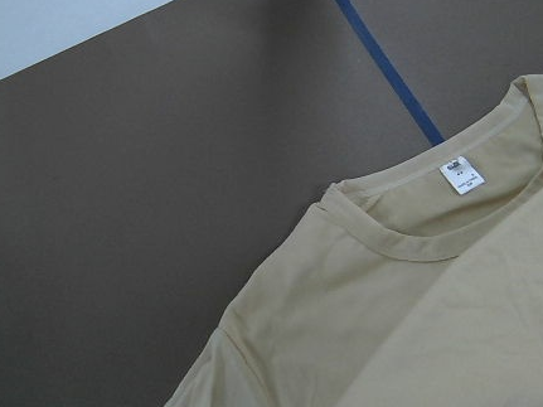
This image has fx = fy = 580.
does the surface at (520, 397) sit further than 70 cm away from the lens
no
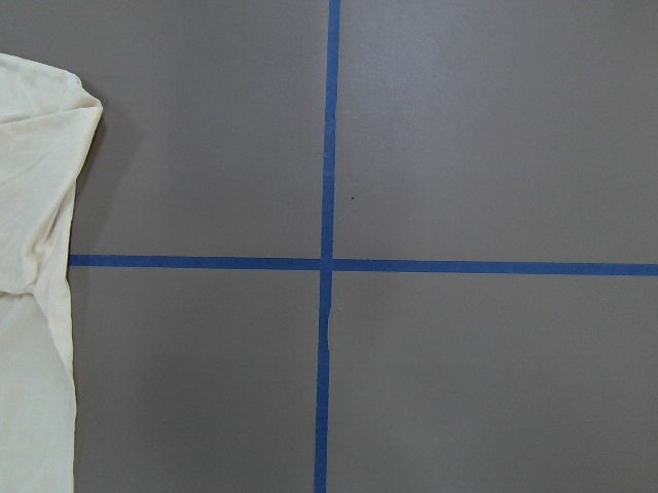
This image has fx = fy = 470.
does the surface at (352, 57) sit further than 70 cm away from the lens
no
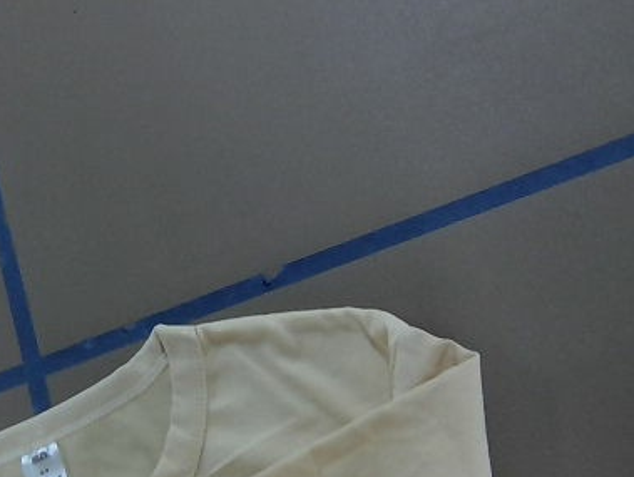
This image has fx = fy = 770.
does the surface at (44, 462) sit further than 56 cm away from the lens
no
